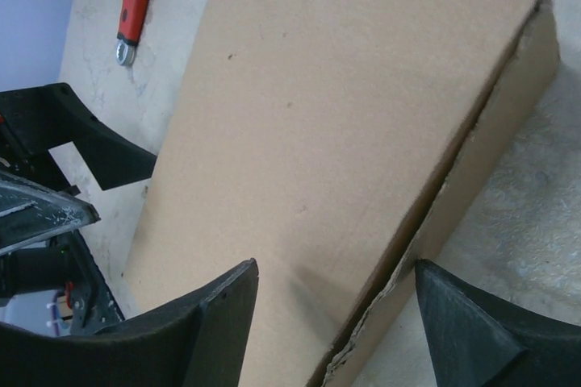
[request] Of the two sideways gaps around the red-handled adjustable wrench at (x=127, y=31), is the gap to the left border the larger one?
[reply] No.
[request] When listing objects in order starting from the image's right edge, does the red-handled adjustable wrench at (x=127, y=31) come before or after the gripper?
[reply] After.
